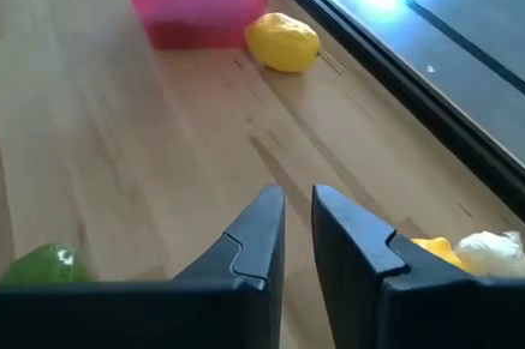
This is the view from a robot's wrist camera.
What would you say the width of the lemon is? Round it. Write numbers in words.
five centimetres

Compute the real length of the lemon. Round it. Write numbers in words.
seven centimetres

